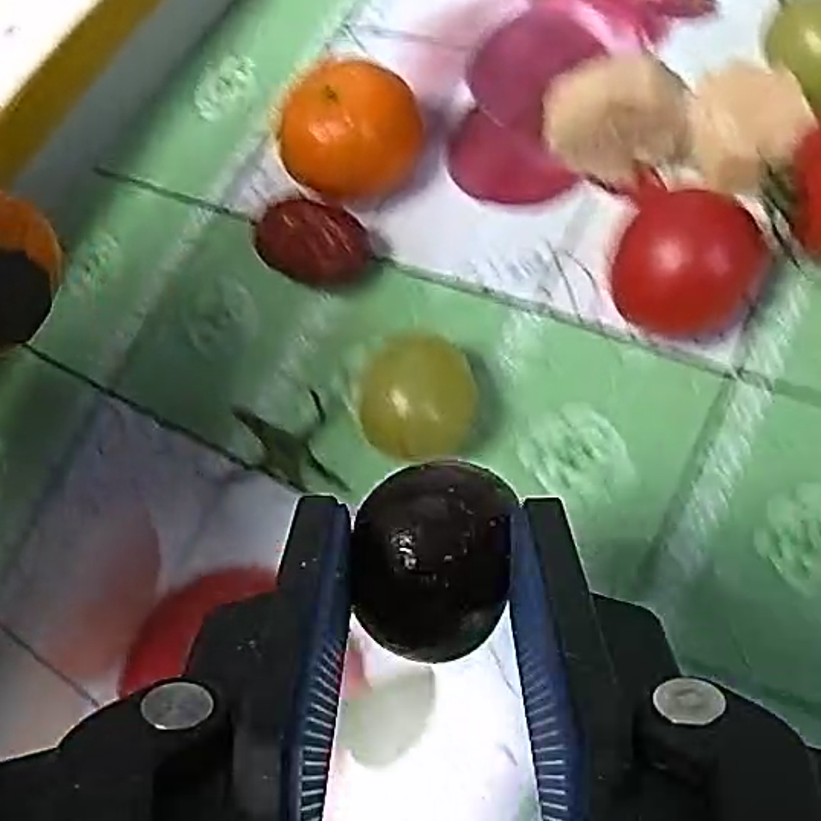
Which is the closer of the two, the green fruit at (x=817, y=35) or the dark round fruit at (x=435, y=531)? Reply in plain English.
Weighing the green fruit at (x=817, y=35) against the dark round fruit at (x=435, y=531) for camera distance, the nearer is the dark round fruit.
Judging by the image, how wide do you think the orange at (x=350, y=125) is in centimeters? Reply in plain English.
The breadth of the orange at (x=350, y=125) is about 3.5 centimeters.
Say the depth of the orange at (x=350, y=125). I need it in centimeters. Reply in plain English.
The camera depth at the orange at (x=350, y=125) is 21.8 centimeters.
